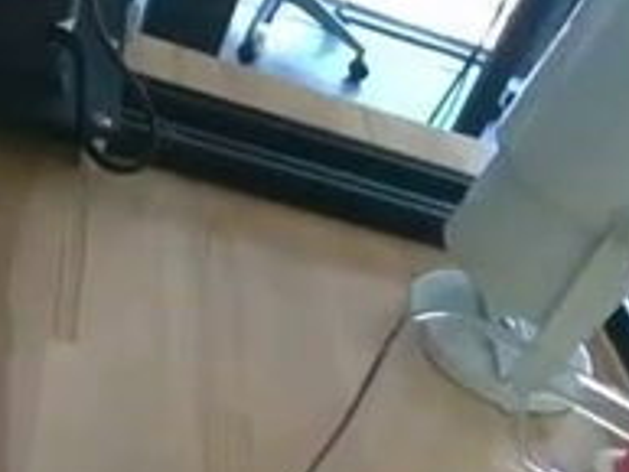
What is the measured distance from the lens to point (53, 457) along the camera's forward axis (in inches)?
14.61

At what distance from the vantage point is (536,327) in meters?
0.502

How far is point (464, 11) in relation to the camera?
3.667m

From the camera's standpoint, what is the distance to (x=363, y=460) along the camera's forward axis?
44.0 centimetres

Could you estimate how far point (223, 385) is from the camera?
0.446 metres

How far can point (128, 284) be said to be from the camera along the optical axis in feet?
1.577

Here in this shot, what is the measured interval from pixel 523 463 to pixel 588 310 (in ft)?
0.247

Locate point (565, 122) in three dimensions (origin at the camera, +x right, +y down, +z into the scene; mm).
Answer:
(104, -46, 468)

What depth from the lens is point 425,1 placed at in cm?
365.5

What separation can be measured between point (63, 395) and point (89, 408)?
0.011 m

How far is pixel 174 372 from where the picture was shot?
440 millimetres

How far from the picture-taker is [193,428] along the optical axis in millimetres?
414

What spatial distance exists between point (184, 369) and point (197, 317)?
0.136 feet

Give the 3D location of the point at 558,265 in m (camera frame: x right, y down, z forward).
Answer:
(0.107, 0.015, 0.484)

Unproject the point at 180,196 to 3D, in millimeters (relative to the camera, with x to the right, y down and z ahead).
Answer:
(-73, -20, 571)

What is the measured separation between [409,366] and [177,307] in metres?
0.118
